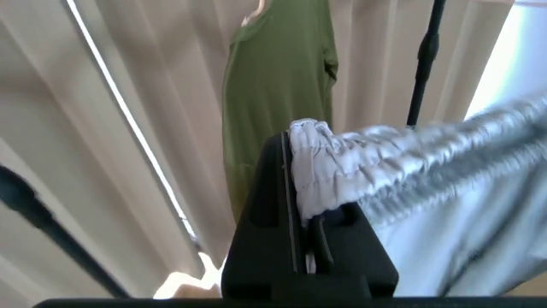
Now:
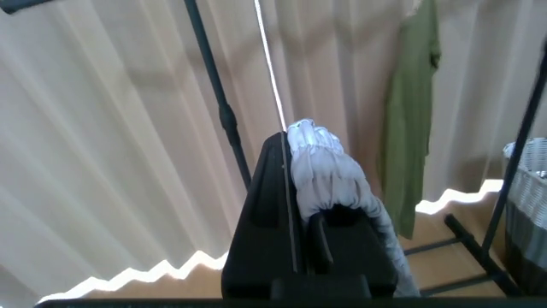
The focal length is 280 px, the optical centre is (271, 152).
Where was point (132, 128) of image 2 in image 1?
out of view
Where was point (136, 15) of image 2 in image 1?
out of view
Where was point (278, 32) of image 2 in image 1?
[108, 36]
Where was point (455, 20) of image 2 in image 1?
[333, 19]
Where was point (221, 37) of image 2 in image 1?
[18, 40]
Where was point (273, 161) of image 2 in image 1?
on the gripper
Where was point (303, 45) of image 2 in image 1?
[157, 51]
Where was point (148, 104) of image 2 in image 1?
out of view
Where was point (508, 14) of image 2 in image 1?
[381, 15]
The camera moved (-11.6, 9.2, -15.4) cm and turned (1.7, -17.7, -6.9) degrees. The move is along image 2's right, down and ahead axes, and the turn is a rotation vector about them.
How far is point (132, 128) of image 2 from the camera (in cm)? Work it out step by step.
In image 1: out of view, so can't triangulate
Depth ≈ 86.3 cm
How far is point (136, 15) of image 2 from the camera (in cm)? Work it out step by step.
In image 1: out of view, so can't triangulate
Depth ≈ 67.4 cm
